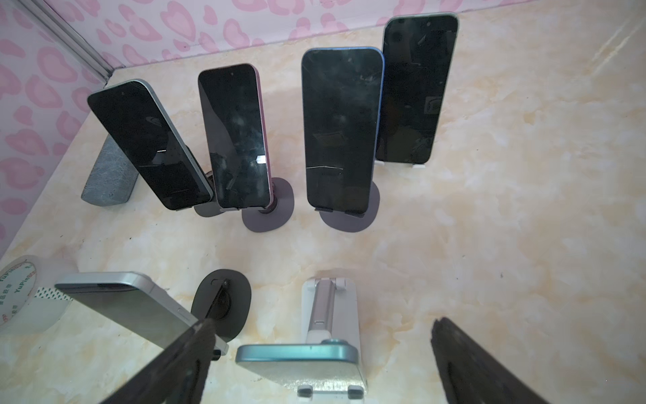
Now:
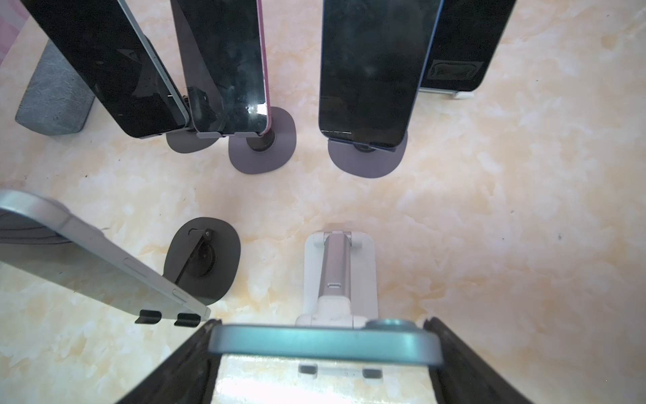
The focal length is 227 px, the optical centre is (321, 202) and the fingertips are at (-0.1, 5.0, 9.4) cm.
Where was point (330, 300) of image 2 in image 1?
[315, 333]
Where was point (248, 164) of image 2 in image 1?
[257, 224]
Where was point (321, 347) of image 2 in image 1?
[292, 354]
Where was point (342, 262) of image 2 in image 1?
[326, 303]
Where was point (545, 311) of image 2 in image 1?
[493, 338]
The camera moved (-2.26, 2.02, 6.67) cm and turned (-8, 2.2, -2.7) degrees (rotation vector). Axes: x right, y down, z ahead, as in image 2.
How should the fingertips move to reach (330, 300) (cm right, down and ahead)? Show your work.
Same point in image 1: (315, 333)
Lens distortion: small
Corrected for the turn = (315, 333) rotated by (8, -2.2, 2.7) degrees = (302, 293)
Shift in x = 302 - 330 = -28 px
Pixels from centre = 302 - 321 = -19 px
Depth = (focal length · move right - pixels from centre · move ahead) / shift = (227 · (-2.26) - (-19) · 6.67) / (-28) = (-513.02 - (-126.73)) / (-28) = -386.29 / (-28) = 13.8 cm
Right of the camera ≈ 0.6 cm
Down from the camera ≈ 5.5 cm
From the fingertips = (right, down, depth) - fingertips = (0.6, 5.5, 13.8) - (-0.1, 5.0, 9.4) = (0.7, 0.5, 4.4) cm
Between the fingers? no
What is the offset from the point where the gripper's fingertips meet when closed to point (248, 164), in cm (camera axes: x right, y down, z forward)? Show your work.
Same point in image 1: (257, 224)
Lens distortion: small, but non-square pixels can throw off triangulation
Depth ≈ 25.8 cm
Right of the camera ≈ -8.3 cm
Down from the camera ≈ -4.0 cm
From the fingertips = (right, down, depth) - fingertips = (-8.3, -4.0, 25.8) - (-0.1, 5.0, 9.4) = (-8.2, -9.0, 16.4) cm
Between the fingers? no
